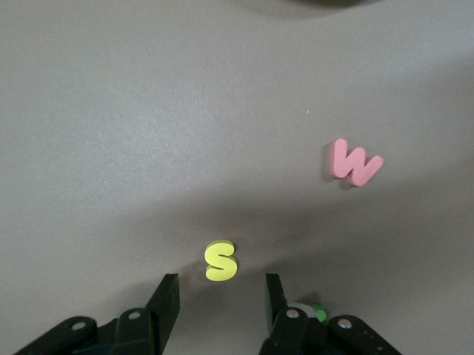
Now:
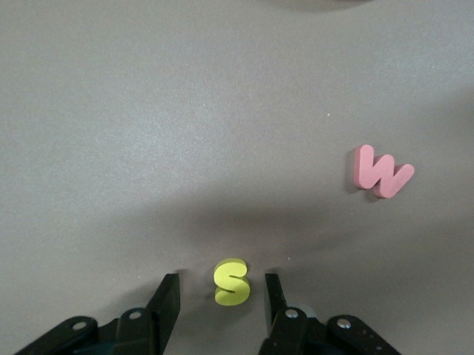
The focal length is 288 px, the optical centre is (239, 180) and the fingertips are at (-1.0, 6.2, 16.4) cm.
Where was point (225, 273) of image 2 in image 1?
[215, 252]
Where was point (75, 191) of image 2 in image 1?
[80, 180]
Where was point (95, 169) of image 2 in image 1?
[98, 160]
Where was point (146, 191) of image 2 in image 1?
[144, 180]
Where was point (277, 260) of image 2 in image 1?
[262, 241]
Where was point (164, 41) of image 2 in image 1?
[159, 45]
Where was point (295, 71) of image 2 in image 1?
[278, 72]
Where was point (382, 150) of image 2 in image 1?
[355, 143]
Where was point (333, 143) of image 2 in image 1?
[311, 137]
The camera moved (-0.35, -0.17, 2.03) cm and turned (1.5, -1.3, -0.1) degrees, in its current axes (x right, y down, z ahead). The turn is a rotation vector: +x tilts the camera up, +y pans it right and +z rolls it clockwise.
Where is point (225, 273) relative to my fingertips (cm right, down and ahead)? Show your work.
In image 1: (215, 252)
Lens distortion: small
With the camera's turn undone = (215, 252) rotated by (-1.5, 1.3, 0.1) degrees = (221, 260)
Parallax in y = 260 - 273 = -13 px
Pixels from centre = 260 - 180 = 80 px
Depth = (focal length * move down - pixels from centre * move ahead) / parallax = (288 * (-0.17) - 80 * 2.03) / (-13) = (-48.96 - 162.4) / (-13) = -211.36 / (-13) = 16.3 cm
Right of the camera = (x - centre x) * depth / focal length = (225 - 239) * 16.3 / 288 = -0.8 cm
Down from the camera = (y - centre y) * depth / focal length = (273 - 180) * 16.3 / 288 = 5.3 cm
From the fingertips = (right, down, depth) - fingertips = (-0.8, 5.3, 16.3) - (-1.0, 6.2, 16.4) = (0.2, -0.9, -0.1) cm
Between the fingers? maybe
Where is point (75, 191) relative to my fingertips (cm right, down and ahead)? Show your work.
In image 1: (80, 180)
Lens distortion: small
With the camera's turn undone = (80, 180) rotated by (-1.5, 1.3, 0.1) degrees = (88, 187)
Parallax in x = 88 - 75 = 13 px
Pixels from centre = 88 - 239 = -151 px
Depth = (focal length * move right - pixels from centre * move ahead) / parallax = (288 * (-0.35) - (-151) * 2.03) / 13 = (-100.8 - (-306.53)) / 13 = 205.73 / 13 = 15.8 cm
Right of the camera = (x - centre x) * depth / focal length = (75 - 239) * 15.8 / 288 = -9.0 cm
Down from the camera = (y - centre y) * depth / focal length = (191 - 180) * 15.8 / 288 = 0.6 cm
From the fingertips = (right, down, depth) - fingertips = (-9.0, 0.6, 15.8) - (-1.0, 6.2, 16.4) = (-8.0, -5.6, -0.6) cm
Between the fingers? no
